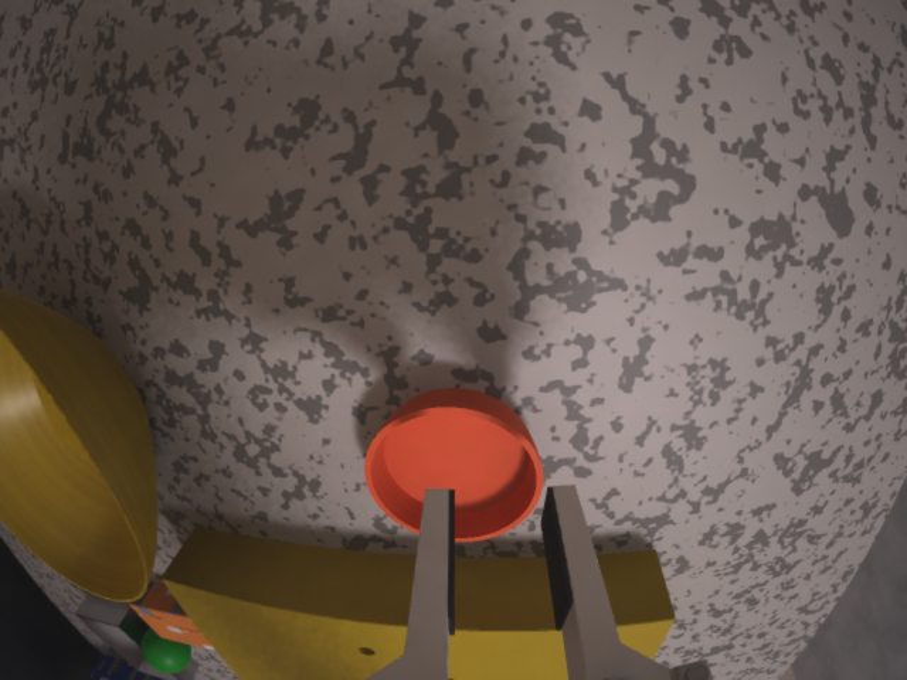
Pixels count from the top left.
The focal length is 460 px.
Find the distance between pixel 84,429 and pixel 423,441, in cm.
11.0
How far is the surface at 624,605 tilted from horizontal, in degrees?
90
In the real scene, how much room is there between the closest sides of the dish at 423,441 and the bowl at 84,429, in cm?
8.0
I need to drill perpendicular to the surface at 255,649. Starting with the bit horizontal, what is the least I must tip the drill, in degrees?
90
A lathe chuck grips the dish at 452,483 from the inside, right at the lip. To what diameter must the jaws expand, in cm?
5.4
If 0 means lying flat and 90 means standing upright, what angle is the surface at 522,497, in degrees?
81
